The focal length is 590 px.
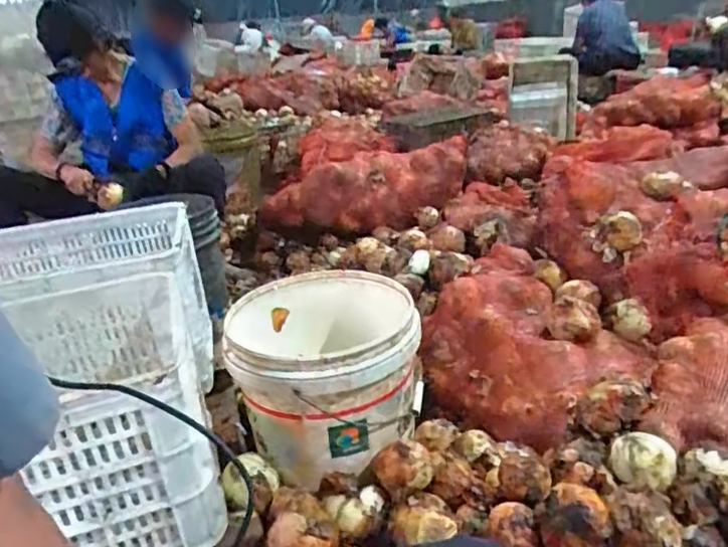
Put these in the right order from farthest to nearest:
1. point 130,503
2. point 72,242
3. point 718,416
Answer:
point 72,242, point 718,416, point 130,503

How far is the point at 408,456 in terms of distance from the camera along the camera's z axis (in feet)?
2.81

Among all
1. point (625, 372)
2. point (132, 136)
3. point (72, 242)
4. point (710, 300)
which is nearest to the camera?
point (625, 372)

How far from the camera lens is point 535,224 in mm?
1395

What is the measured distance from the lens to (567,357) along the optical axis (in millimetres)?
1028

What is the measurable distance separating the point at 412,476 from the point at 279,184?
75.85 inches

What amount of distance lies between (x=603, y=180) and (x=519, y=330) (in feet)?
1.48

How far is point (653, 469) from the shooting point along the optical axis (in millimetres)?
770

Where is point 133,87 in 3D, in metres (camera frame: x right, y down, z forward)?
(-0.694, -0.558, 1.763)

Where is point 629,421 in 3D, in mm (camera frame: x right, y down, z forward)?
(390, 217, 859)

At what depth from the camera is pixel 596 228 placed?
1216 mm

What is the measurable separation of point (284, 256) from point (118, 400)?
1.20 metres

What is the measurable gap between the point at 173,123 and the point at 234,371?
3.983 ft

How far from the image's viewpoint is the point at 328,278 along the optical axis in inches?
43.03

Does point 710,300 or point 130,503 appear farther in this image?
point 710,300

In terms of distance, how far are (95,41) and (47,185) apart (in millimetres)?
488

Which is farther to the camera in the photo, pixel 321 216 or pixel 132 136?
pixel 321 216

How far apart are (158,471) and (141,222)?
0.70 m

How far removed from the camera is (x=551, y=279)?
1273 millimetres

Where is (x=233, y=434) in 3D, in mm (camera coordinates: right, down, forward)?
(-231, 287, 1041)

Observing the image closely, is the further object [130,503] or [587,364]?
[587,364]

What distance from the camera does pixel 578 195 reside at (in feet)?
4.30

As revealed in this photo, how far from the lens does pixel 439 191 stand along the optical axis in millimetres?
1756
